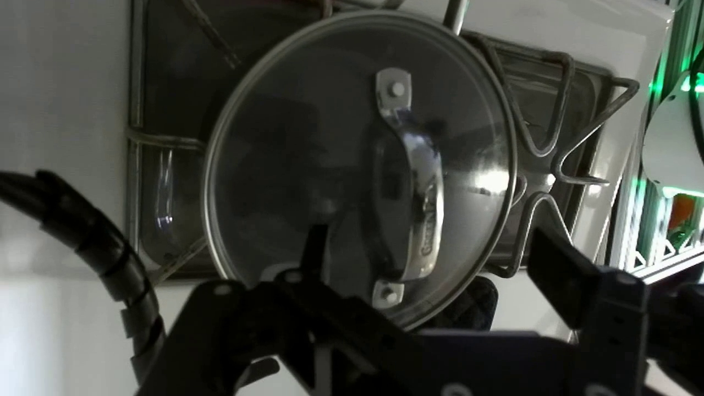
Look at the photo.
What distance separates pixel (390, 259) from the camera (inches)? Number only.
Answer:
7.8
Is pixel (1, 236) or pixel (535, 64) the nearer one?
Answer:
pixel (1, 236)
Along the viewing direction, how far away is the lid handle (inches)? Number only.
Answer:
6.6
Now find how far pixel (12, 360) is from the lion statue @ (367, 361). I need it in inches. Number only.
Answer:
Lion statue not visible.
